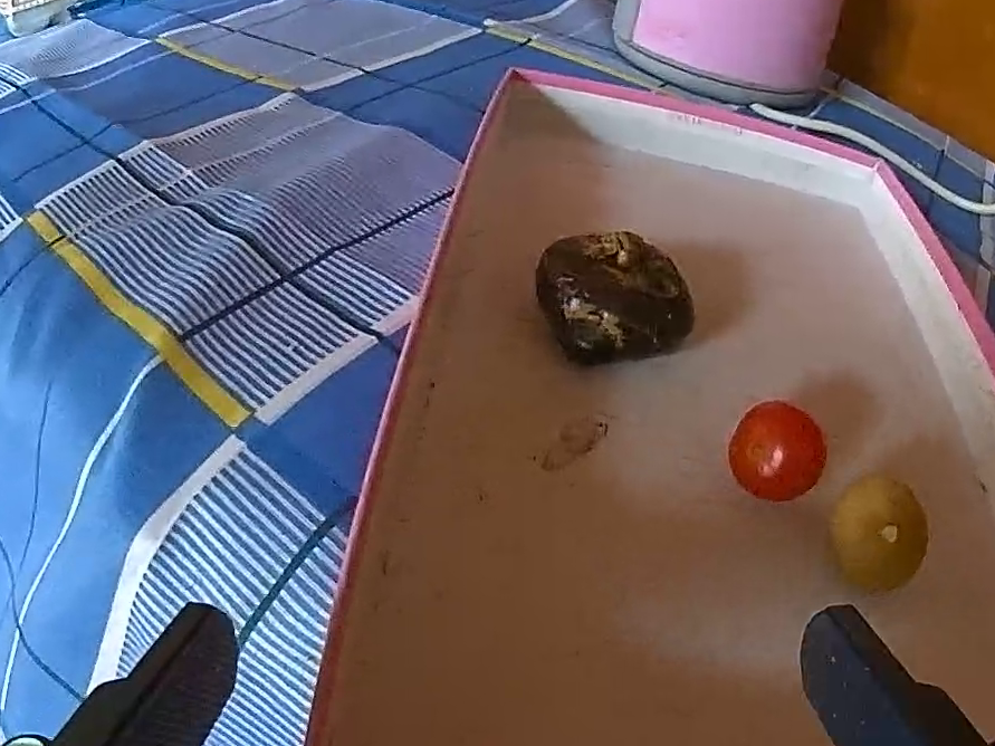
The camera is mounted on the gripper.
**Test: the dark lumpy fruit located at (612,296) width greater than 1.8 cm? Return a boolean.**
true

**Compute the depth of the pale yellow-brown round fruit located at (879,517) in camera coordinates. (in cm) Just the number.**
15.0

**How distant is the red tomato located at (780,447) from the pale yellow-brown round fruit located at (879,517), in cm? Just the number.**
3.1

